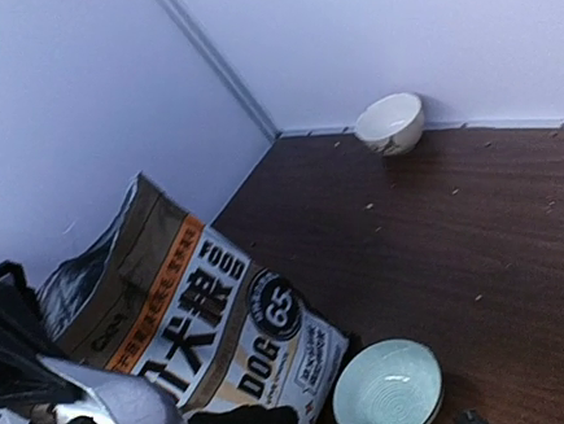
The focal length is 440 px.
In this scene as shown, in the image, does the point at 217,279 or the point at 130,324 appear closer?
the point at 130,324

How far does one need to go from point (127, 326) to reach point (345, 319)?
0.298 m

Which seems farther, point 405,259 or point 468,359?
point 405,259

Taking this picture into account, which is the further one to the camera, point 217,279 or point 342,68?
point 342,68

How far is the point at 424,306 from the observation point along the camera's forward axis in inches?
19.38

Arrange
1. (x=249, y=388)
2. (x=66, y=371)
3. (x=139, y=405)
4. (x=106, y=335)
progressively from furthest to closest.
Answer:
1. (x=249, y=388)
2. (x=106, y=335)
3. (x=66, y=371)
4. (x=139, y=405)

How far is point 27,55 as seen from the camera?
27.03 inches

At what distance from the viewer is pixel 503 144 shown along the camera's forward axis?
0.589 metres

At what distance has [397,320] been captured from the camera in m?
0.500

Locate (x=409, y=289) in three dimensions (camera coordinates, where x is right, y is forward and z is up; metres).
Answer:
(0.156, 0.522, -0.096)

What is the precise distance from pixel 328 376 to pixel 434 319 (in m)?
0.137

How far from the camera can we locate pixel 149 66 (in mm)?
851

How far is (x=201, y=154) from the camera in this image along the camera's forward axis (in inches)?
37.31

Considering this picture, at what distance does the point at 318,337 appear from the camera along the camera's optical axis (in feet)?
1.490

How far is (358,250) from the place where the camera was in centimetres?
62.0

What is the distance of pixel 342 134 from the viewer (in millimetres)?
859

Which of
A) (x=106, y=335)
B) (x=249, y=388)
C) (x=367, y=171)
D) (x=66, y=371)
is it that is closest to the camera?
(x=66, y=371)

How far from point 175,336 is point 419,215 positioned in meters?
0.388

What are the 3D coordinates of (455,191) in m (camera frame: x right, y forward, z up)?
(0.243, 0.585, 0.029)

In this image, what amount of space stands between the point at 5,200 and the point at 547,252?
84.3cm

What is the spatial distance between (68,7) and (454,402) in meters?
0.896

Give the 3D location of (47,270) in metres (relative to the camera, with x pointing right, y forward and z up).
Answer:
(-0.445, 0.750, -0.112)

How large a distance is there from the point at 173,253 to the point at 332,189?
434 mm
